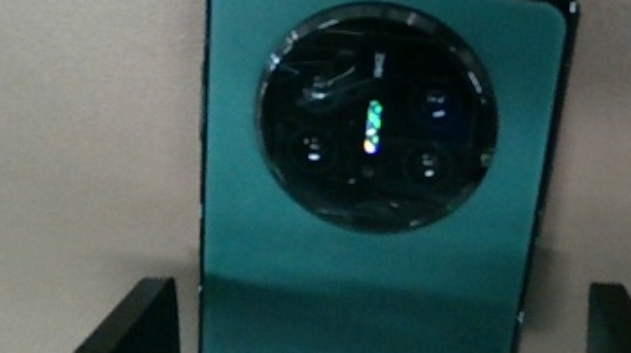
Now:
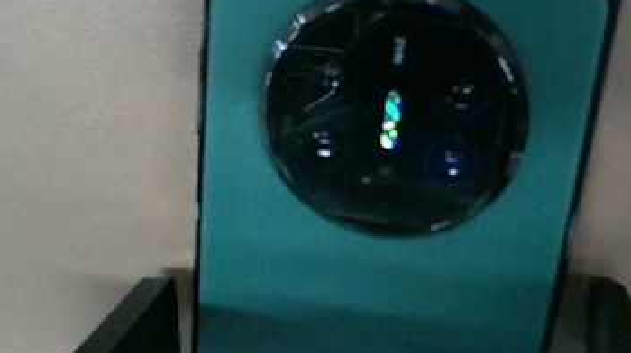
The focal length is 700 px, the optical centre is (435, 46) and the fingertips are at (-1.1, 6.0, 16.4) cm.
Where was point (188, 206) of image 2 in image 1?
[194, 203]
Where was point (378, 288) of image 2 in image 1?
[364, 276]
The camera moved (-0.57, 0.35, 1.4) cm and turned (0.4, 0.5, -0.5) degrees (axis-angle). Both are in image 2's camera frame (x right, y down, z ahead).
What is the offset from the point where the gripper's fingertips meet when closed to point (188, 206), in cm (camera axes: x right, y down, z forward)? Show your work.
Same point in image 1: (194, 203)
Lens distortion: small
With the camera's turn undone = (194, 203) rotated by (-0.4, -0.5, 0.5) degrees = (185, 206)
Shift in x = 185 - 188 = -3 px, too small to triangulate
Depth ~ 14.4 cm
Right of the camera = (x - centre x) * depth / focal length = (188 - 435) * 14.4 / 700 = -5.1 cm
Down from the camera = (y - centre y) * depth / focal length = (206 - 46) * 14.4 / 700 = 3.3 cm
Offset = (right, down, depth) - fingertips = (-5.1, 3.3, 14.4) - (-1.1, 6.0, 16.4) = (-4.0, -2.7, -2.0) cm
Is that point where the fingertips would close? no
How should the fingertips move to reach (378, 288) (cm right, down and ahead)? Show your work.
Same point in image 1: (364, 276)
Lens distortion: small
With the camera's turn undone = (364, 276) rotated by (-0.4, -0.5, 0.5) degrees = (356, 281)
Shift in x = 356 - 378 = -22 px
Pixels from centre = 356 - 435 = -79 px
Depth = (focal length * move right - pixels from centre * move ahead) / shift = (700 * (-0.57) - (-79) * 1.4) / (-22) = (-399 - (-110.6)) / (-22) = -288.4 / (-22) = 13.1 cm
Right of the camera = (x - centre x) * depth / focal length = (378 - 435) * 13.1 / 700 = -1.1 cm
Down from the camera = (y - centre y) * depth / focal length = (288 - 46) * 13.1 / 700 = 4.5 cm
Offset = (right, down, depth) - fingertips = (-1.1, 4.5, 13.1) - (-1.1, 6.0, 16.4) = (0.0, -1.5, -3.3) cm
Is that point where the fingertips would close? maybe
